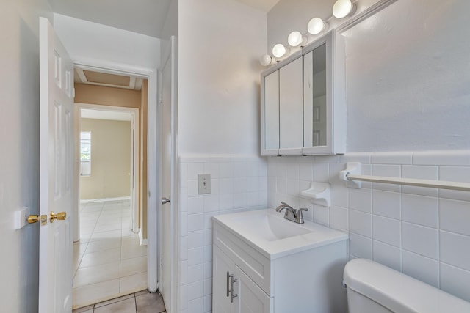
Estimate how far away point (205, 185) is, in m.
1.45
